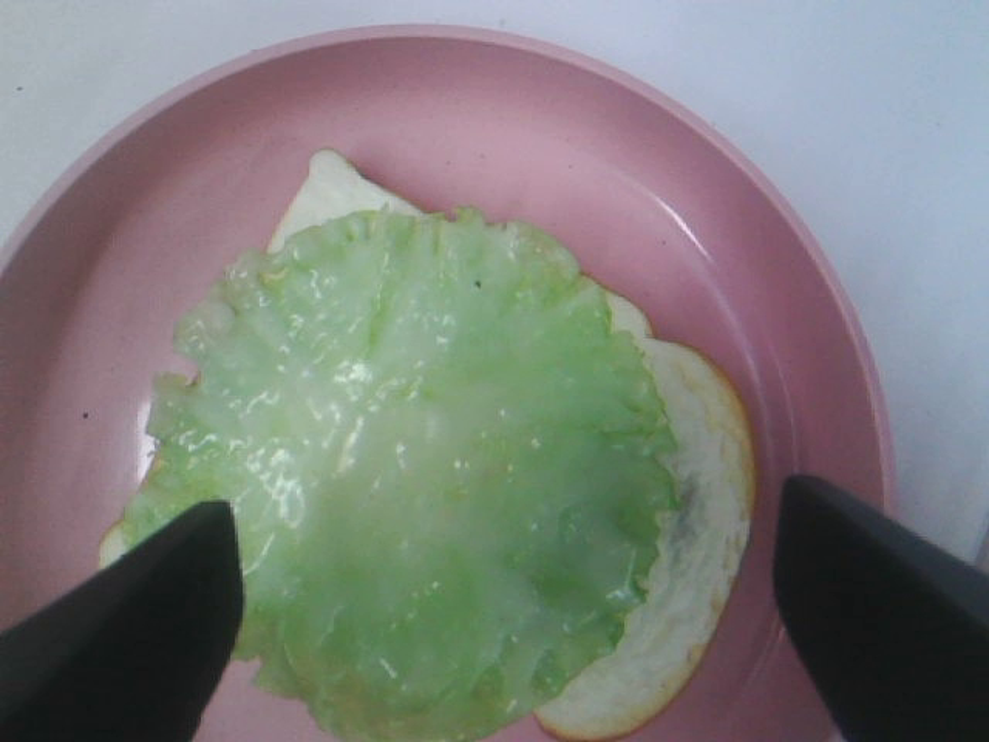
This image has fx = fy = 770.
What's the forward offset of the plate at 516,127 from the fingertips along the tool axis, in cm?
Estimated 10.8 cm.

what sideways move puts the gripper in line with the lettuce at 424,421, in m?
I'd say 0.015 m to the left.

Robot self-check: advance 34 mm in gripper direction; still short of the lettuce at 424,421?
Yes

